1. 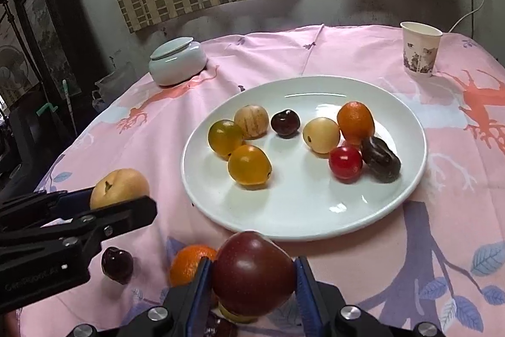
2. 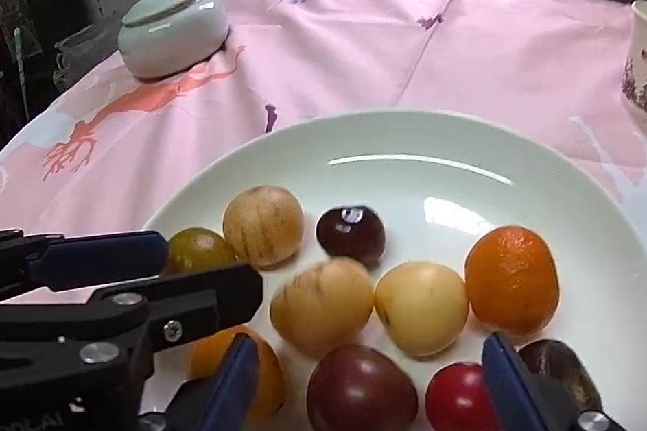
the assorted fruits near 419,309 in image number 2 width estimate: 3.5 centimetres
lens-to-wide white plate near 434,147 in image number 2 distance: 24.1 centimetres
